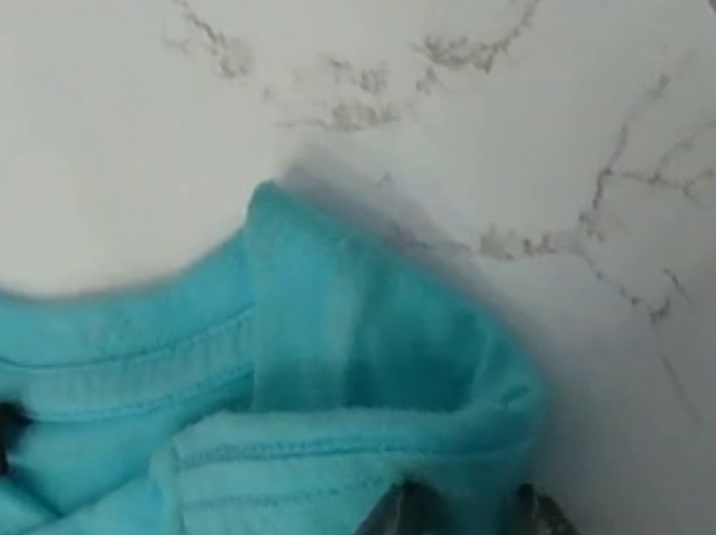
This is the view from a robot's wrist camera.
distance between the spot at [457, 339] and the spot at [317, 20] (cm) ... 5.5
estimated 3D distance, the spot at [668, 366] to the spot at [271, 260] (cm) ... 6.4
sensor-to-spot at [668, 366] distance (cm) ... 13.6
depth reading for the spot at [457, 339] (cm) ... 15.1
the spot at [36, 236] z-depth (cm) ... 21.5
